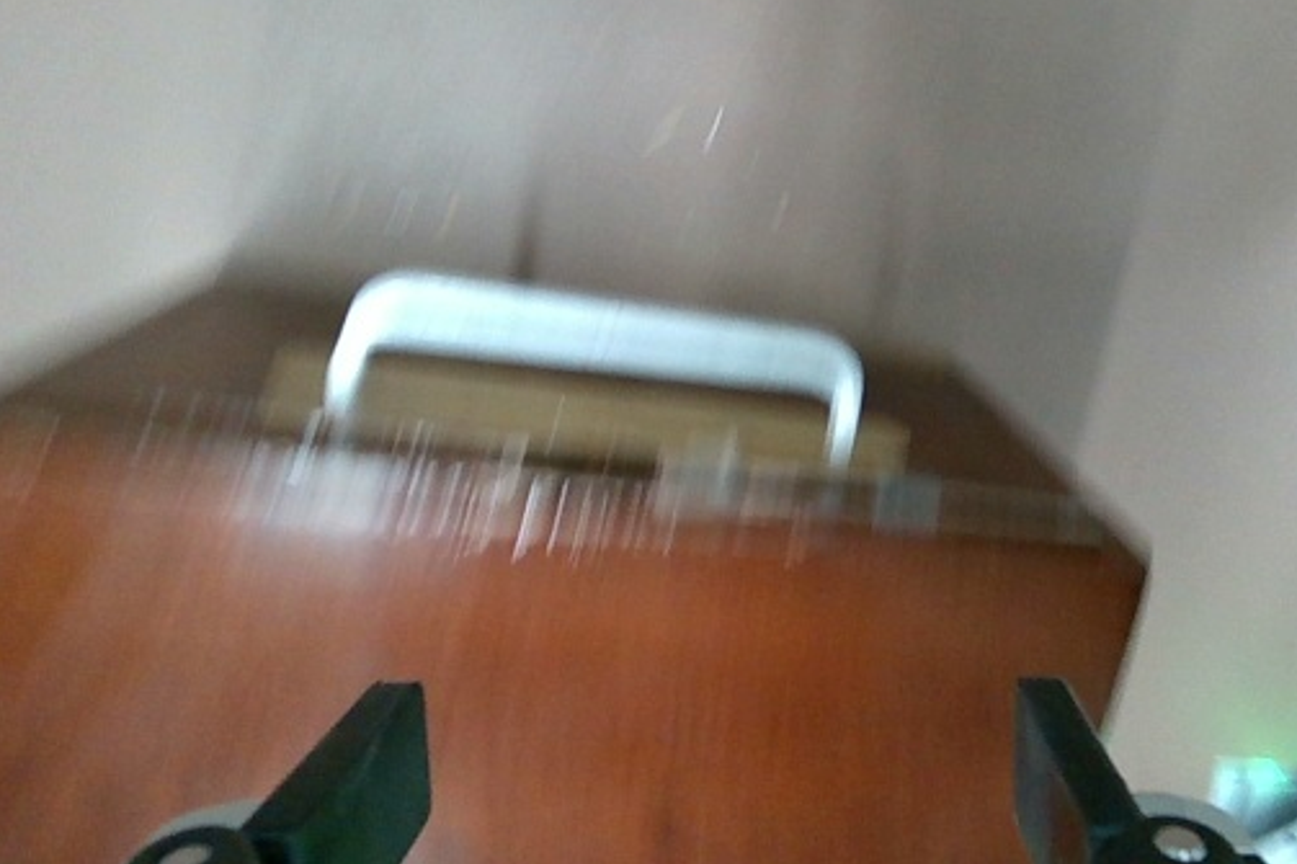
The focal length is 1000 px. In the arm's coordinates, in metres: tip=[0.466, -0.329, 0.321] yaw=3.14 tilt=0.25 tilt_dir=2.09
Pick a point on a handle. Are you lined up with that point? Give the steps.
Handle: at (599, 344)
Where the gripper would land: (686, 366)
Gap right in the picture ≈ -0.028 m
Gap up in the picture ≈ 0.010 m
Picture right, in the arm's axes = (cos(yaw), sin(yaw)) = (cos(3.14), sin(3.14)) = (-1.000, 0.002)
Picture up, in the arm's axes = (-sin(yaw), cos(yaw)) = (-0.002, -1.000)
Move = gap right × picture right + gap up × picture up = -0.028 × (-1.000, 0.002) + 0.010 × (-0.002, -1.000) = (0.028, -0.010) m
Goal = tip + move = (0.466, -0.329) + (0.028, -0.010) = (0.494, -0.339) m
Length of the move = √(0.028² + (-0.010)²) = 0.030 m
Lined up (within 0.02 m)? 0.030 ≥ 0.02, so no
